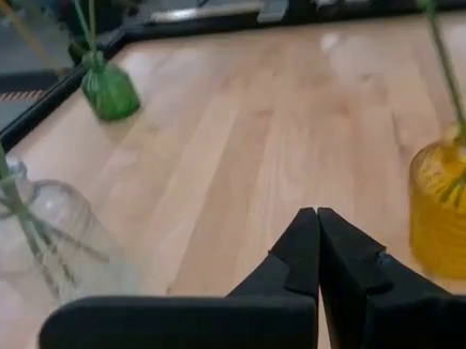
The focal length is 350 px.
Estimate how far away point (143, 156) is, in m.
0.41
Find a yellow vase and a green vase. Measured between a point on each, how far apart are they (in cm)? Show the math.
Yellow vase: pixel (465, 225), depth ~ 20.8 cm
Green vase: pixel (107, 89), depth ~ 46.3 cm
Gap in the image plane ~ 37.4 cm
Depth gap = 46.3 - 20.8 = 25.5 cm
Straight-line distance = sqrt(gap in the image plane**2 + depth gap**2) = sqrt(37.4**2 + 25.5**2) = 45.3 cm
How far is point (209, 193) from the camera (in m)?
0.35
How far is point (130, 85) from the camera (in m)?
0.49
